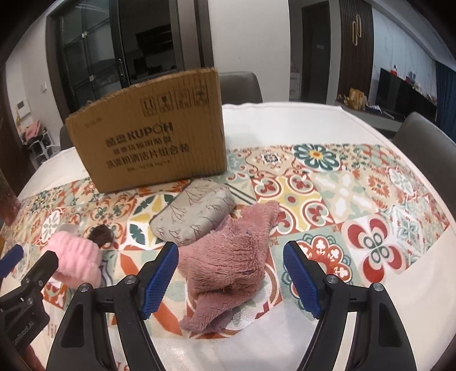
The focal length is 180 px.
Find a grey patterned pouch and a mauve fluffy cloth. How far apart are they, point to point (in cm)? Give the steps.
Grey patterned pouch: pixel (194, 217), depth ≈ 18.1 cm
Mauve fluffy cloth: pixel (231, 257), depth ≈ 10.9 cm
Gap across the image ≈ 4.2 cm
Depth gap = 18.1 - 10.9 = 7.2 cm
Distance = √(gap across the image² + depth gap²) = √(4.2² + 7.2²) = 8.3 cm
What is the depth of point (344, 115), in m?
0.471
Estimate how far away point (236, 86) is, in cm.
54.4
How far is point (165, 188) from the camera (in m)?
0.255
